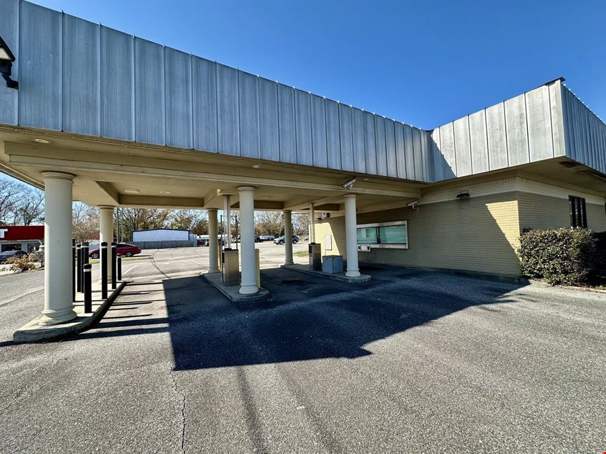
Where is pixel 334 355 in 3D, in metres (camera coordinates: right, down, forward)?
(0.46, 1.91, 3.73)

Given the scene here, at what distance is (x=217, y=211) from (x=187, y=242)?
31922 mm

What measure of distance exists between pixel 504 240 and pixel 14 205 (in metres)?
59.7

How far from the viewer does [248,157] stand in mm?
5965

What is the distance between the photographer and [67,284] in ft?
17.0

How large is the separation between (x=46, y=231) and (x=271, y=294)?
17.2ft

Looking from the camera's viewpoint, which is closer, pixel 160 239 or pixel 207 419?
pixel 207 419

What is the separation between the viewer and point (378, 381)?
303 centimetres

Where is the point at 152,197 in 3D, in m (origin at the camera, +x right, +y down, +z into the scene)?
(-6.16, -1.21, 10.30)

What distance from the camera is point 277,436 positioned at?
7.39 feet

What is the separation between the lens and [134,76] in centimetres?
487

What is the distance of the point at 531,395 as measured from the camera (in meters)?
2.70

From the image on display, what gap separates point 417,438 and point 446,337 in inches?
99.8

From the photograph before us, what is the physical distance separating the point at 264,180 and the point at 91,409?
5.82 meters

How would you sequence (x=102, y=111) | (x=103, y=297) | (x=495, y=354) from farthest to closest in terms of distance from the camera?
1. (x=103, y=297)
2. (x=102, y=111)
3. (x=495, y=354)

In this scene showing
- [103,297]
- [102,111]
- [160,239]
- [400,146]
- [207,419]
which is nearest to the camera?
[207,419]

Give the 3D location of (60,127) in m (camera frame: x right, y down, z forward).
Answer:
(-4.08, -1.68, 4.24)

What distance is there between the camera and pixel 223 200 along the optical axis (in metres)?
9.63

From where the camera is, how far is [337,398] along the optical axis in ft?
8.99

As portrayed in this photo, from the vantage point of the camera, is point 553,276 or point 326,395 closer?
point 326,395

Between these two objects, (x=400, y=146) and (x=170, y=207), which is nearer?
(x=400, y=146)

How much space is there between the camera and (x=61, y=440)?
2.29 meters

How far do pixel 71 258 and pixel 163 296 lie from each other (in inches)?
124
